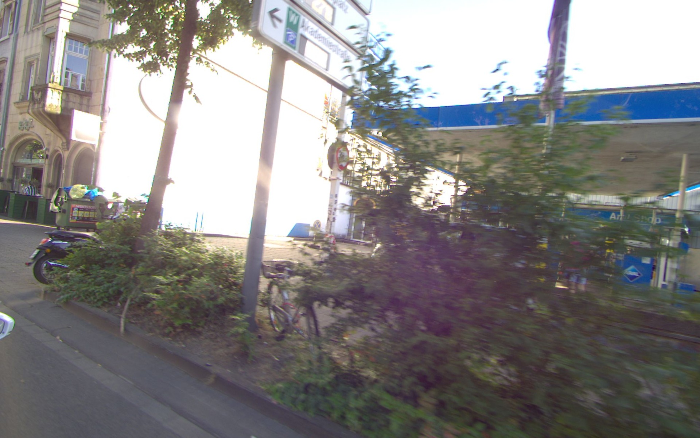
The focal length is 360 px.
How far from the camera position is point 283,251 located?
14686 mm

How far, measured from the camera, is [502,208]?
2.47 m

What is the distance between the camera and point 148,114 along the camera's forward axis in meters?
14.8

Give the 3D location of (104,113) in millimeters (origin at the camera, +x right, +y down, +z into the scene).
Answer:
(-9386, -4192, 13642)

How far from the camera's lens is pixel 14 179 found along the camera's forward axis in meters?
18.3

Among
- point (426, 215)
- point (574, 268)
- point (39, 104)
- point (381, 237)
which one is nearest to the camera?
point (574, 268)

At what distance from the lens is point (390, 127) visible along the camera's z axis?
9.75 feet

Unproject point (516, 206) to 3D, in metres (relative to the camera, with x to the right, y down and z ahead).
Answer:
(1.11, -0.14, 2.43)

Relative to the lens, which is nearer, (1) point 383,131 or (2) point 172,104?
(1) point 383,131

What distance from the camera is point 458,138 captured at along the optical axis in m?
2.38

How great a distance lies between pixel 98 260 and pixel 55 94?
12778 millimetres

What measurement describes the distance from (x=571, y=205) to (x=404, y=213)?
130 cm

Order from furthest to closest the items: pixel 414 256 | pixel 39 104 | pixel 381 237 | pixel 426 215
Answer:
pixel 39 104 → pixel 426 215 → pixel 381 237 → pixel 414 256

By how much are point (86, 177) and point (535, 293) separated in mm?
18431

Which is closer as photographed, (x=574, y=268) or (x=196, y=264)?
(x=574, y=268)

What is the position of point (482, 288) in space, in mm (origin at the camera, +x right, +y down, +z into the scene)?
(935, 406, 2566)

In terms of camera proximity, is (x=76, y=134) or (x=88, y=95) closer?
(x=76, y=134)

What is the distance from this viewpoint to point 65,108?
13867mm

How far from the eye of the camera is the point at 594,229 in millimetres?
2361

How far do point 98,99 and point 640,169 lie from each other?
761 inches

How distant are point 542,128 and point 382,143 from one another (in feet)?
4.23

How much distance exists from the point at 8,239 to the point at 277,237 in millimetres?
12460

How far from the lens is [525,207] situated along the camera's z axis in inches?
88.1
